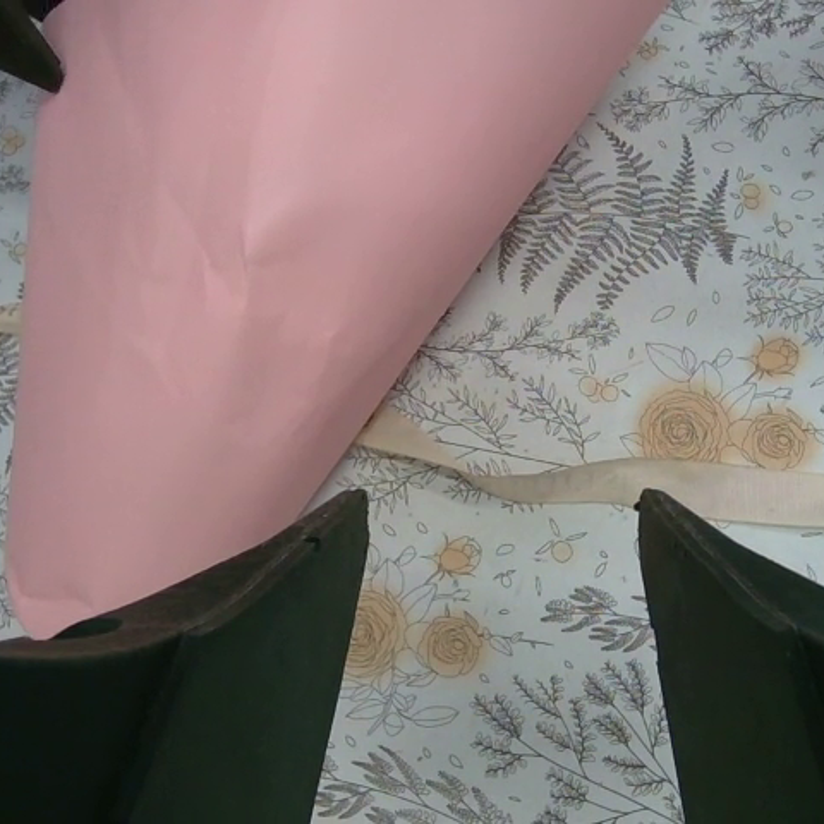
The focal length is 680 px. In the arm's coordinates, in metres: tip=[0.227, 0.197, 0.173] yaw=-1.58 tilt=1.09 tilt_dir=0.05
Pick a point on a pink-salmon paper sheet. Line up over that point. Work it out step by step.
Pink-salmon paper sheet: at (275, 181)
Where the gripper would land: (544, 536)
Error right in the picture ≈ -0.085 m
Error up in the picture ≈ 0.117 m
Picture right, in the arm's axes = (cos(yaw), sin(yaw)) = (cos(-1.58), sin(-1.58)) = (-0.009, -1.000)
Picture up, in the arm's axes = (-sin(yaw), cos(yaw)) = (1.000, -0.009)
Move = error right × picture right + error up × picture up = -0.085 × (-0.009, -1.000) + 0.117 × (1.000, -0.009) = (0.118, 0.084) m
Target = tip + move = (0.227, 0.197) + (0.118, 0.084) = (0.345, 0.281) m
Distance to move = √(0.118² + 0.084²) = 0.145 m
Lined up before moving (within 0.02 m)? 0.145 ≥ 0.02, so no
